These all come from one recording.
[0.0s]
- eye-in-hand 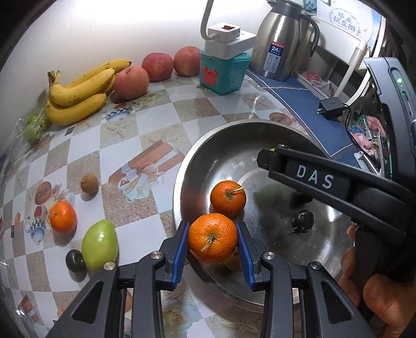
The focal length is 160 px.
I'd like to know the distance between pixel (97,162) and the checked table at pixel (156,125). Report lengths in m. 0.105
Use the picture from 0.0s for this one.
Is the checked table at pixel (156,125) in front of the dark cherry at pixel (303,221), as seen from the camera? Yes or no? No.
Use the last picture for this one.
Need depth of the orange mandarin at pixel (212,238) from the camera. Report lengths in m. 0.099
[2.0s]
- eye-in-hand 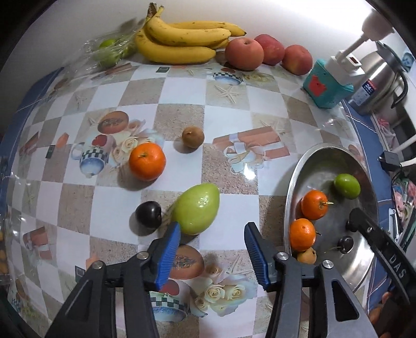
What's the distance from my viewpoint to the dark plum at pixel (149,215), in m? 0.140
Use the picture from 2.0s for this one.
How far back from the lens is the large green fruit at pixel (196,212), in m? 0.134
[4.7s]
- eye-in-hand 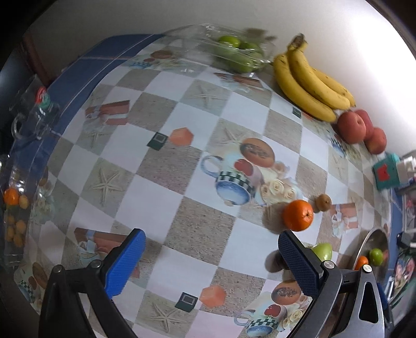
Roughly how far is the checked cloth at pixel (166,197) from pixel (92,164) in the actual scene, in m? 0.120
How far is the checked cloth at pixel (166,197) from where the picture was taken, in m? 0.179
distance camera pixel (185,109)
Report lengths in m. 0.212
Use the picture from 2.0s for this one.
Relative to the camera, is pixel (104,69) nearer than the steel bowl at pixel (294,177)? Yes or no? No.
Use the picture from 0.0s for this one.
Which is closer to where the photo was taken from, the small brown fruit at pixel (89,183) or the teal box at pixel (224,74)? small brown fruit
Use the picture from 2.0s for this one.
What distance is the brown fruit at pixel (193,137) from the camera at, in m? 0.167
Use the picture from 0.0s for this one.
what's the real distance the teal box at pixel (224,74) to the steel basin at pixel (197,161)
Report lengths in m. 0.188
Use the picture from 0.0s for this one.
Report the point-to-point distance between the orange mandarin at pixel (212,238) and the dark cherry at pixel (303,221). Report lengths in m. 0.119
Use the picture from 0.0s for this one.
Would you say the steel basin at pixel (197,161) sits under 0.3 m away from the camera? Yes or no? Yes.
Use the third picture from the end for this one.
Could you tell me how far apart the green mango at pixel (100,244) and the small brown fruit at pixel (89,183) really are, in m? 0.078
